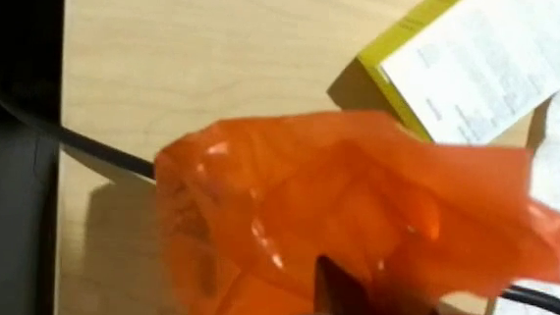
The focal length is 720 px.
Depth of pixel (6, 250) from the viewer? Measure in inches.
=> Depth: 33.9in.
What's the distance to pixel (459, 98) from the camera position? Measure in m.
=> The depth is 0.275m.
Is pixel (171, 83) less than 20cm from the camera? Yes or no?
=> no
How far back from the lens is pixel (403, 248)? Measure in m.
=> Looks like 0.156m.
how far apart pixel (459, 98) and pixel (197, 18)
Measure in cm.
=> About 10.5cm, straight-line.
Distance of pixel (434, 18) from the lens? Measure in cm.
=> That's 27.1cm.
